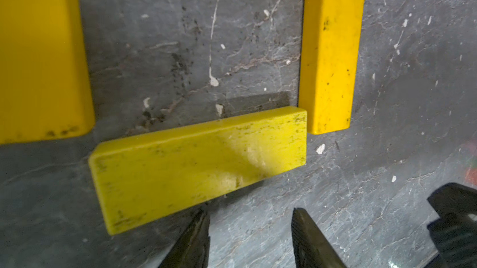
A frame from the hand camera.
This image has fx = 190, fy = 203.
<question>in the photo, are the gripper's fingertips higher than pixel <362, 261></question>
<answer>Yes.</answer>
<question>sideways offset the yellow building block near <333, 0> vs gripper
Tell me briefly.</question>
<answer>Just about 1.5 inches right.</answer>
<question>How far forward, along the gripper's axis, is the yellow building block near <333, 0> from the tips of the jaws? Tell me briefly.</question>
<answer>About 1.6 inches along the axis.</answer>
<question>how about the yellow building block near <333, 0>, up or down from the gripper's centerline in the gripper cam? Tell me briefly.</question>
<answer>Up, as the camera sees it.</answer>
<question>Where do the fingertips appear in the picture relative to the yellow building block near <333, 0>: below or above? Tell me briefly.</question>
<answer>The fingertips appear below the yellow building block near <333, 0> in the picture.</answer>
